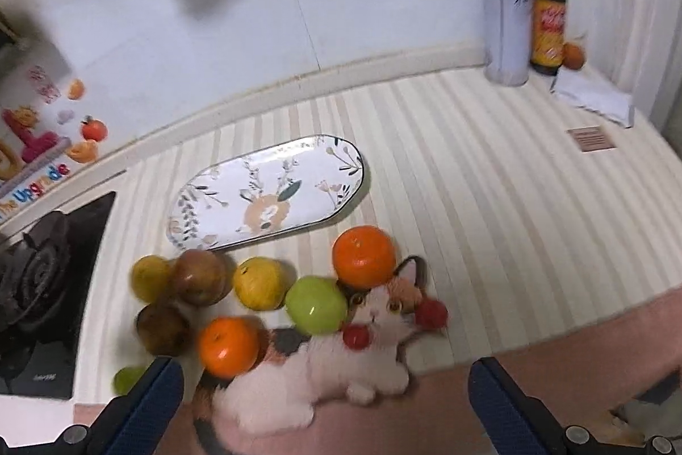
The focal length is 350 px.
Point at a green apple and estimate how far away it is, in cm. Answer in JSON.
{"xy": [316, 303], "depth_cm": 32.7}
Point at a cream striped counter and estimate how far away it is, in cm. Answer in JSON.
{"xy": [498, 214], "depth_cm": 37.3}
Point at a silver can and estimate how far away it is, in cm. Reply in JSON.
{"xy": [506, 20], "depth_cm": 38.4}
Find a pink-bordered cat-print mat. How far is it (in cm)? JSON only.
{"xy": [327, 374], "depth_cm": 33.2}
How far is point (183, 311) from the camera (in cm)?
41.4
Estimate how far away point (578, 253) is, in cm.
32.1
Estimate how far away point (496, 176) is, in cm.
40.0
